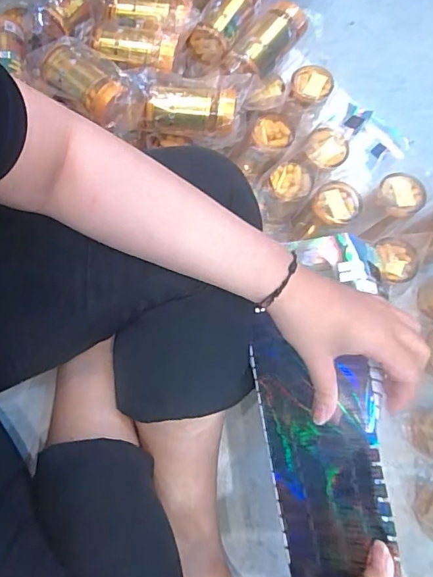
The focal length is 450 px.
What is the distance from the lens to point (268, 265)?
1.221ft

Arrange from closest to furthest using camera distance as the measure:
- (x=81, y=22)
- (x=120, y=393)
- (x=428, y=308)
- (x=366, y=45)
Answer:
(x=120, y=393) → (x=81, y=22) → (x=428, y=308) → (x=366, y=45)

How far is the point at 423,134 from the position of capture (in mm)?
731

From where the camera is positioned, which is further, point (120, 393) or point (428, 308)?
point (428, 308)

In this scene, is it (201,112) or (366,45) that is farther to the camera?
(366,45)

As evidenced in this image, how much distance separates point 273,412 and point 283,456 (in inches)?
1.52

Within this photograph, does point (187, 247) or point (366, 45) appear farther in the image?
point (366, 45)

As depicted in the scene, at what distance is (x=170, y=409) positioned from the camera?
17.91 inches

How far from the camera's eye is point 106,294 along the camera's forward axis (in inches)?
16.50

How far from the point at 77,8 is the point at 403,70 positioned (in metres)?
0.505

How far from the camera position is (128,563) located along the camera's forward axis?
40.7cm

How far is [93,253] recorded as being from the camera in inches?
15.45

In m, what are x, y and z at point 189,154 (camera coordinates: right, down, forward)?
(-0.031, -0.134, 0.441)

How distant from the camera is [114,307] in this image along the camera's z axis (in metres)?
0.434

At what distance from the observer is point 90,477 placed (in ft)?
1.424

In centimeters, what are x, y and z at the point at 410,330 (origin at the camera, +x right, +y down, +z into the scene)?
(14.9, 3.1, 40.6)

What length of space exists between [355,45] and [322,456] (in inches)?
25.14

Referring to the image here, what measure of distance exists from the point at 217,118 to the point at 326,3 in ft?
1.361

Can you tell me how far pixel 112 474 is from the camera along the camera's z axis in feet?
1.444

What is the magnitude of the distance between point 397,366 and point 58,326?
296 millimetres

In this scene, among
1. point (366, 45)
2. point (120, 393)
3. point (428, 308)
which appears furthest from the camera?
point (366, 45)

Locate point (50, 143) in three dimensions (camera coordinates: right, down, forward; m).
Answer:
(-0.122, -0.107, 0.306)

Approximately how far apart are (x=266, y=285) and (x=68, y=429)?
259mm
